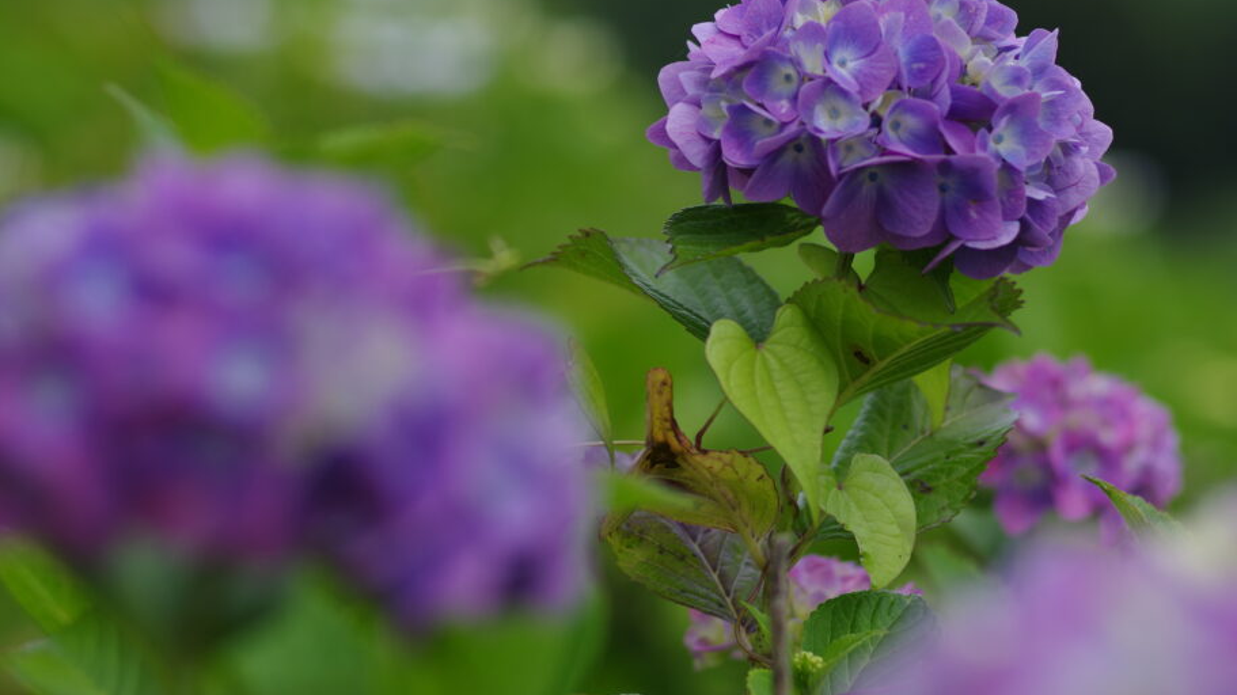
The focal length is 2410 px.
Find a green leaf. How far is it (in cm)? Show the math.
Location: (671, 288)
Edge pixels: (560, 246), (774, 310)
Apparent size = sqrt((774 - 560)**2 + (310 - 246)**2) = 223 px
Real size ~ 7.5 cm
Distance from the camera = focal length * real size / apparent size = 2410 * 7.5 / 223 = 81.1 cm
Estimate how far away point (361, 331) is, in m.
0.533
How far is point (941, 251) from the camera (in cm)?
77.4
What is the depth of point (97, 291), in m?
0.528
